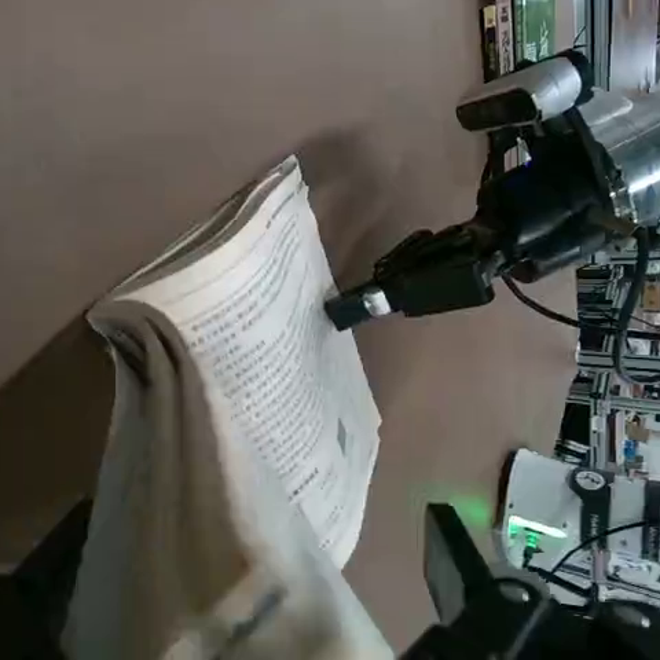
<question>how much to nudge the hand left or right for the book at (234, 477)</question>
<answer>Left by 1.2 cm</answer>
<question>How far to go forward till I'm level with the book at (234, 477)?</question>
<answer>Approximately 1.2 cm</answer>
